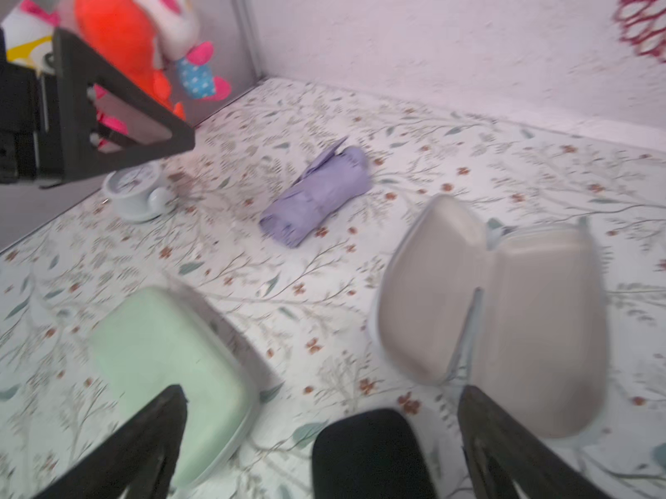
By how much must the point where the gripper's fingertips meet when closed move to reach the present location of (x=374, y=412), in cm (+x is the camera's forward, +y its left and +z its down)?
(11.5, -3.3, 6.4)

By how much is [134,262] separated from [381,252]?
321 mm

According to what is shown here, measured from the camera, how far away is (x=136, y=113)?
0.547 feet

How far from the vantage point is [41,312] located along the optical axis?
328 mm

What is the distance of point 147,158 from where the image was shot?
15.4 cm

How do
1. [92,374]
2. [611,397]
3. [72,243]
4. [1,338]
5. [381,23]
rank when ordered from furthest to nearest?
[381,23] → [72,243] → [1,338] → [92,374] → [611,397]

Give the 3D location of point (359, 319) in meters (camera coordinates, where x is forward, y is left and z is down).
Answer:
(0.282, -0.026, 0.065)

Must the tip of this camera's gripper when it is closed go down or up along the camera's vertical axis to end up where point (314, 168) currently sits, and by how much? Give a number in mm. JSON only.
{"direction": "up", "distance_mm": 149}

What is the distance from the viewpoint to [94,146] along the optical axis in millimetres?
140

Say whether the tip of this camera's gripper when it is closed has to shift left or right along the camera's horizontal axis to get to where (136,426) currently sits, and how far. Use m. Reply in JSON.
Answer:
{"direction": "left", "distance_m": 0.049}

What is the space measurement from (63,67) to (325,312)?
0.247m

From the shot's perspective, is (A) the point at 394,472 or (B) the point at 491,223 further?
(B) the point at 491,223

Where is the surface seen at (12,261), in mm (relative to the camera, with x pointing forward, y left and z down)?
(386, 465, 17)

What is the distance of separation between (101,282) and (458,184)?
1.577 feet

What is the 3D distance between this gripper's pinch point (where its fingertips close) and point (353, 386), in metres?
0.163

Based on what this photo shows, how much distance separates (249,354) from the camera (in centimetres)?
27.1

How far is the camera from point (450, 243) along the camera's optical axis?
0.322 meters

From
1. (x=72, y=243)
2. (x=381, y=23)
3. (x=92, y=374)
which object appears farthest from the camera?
(x=381, y=23)

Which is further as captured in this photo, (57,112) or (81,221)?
(81,221)

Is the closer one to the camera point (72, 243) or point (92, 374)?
point (92, 374)

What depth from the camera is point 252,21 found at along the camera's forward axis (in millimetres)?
649

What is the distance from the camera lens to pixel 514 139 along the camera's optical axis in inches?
16.68

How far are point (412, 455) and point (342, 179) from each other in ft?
0.886

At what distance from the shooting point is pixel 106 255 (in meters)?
0.372

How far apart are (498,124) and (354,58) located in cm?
30.9

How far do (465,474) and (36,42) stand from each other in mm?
644

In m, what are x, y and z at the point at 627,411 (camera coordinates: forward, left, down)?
(0.218, -0.218, 0.112)
